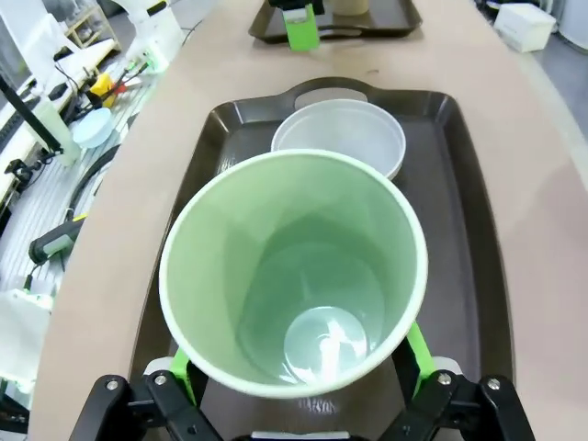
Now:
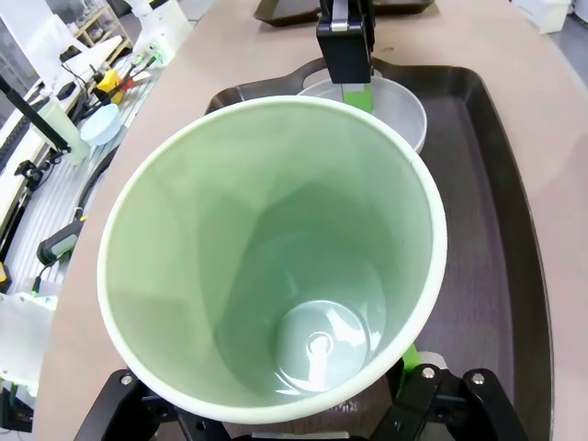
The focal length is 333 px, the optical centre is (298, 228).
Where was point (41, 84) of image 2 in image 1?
[32, 83]
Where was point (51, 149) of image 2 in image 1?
[43, 149]
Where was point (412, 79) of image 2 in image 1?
[394, 101]
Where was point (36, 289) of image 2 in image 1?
[28, 287]
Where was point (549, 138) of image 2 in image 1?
[518, 159]
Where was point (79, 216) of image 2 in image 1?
[70, 217]
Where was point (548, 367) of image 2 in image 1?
[509, 359]
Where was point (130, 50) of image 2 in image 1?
[117, 52]
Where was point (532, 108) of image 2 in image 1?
[504, 132]
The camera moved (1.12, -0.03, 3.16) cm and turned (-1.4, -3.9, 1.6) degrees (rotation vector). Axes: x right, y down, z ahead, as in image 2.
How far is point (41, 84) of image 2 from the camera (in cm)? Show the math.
In image 1: (32, 83)
Lens distortion: too large to triangulate
Depth ≈ 97.7 cm
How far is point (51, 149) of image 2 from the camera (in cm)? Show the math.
In image 1: (43, 149)
Lens distortion: too large to triangulate
Depth ≈ 62.9 cm
